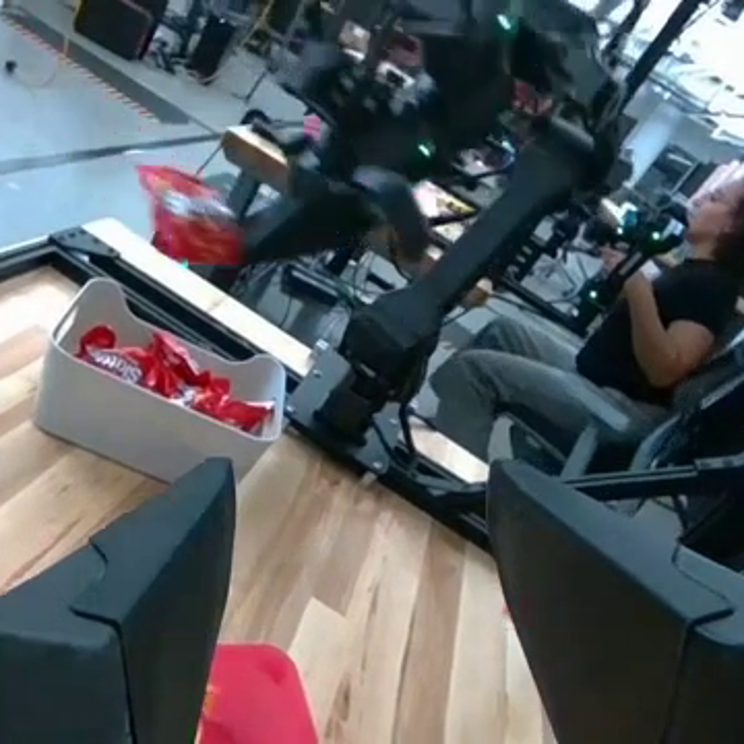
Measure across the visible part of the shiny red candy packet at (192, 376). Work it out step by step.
Real span ≈ 17.1 cm
Opposite edges: (88, 332), (272, 411)
Span in the image = √((272 - 88)² + (411 - 332)²) = 200 px
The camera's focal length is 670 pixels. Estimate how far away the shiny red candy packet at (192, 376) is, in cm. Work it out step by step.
Depth = focal length × real span / span in the image = 670 × 17.1 / 200 = 57.3 cm
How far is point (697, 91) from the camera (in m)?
4.345
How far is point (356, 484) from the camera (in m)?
0.692
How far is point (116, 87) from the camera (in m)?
4.545
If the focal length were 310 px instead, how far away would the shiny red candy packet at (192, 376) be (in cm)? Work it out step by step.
Depth = focal length × real span / span in the image = 310 × 17.1 / 200 = 26.5 cm
